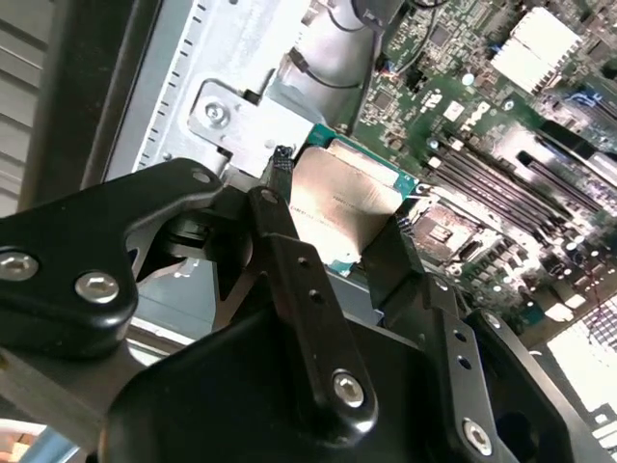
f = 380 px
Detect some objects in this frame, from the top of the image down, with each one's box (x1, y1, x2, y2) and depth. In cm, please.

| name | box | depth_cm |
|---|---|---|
| green motherboard | [356, 0, 617, 174] | 28.6 |
| silver metal bracket | [188, 81, 312, 177] | 23.0 |

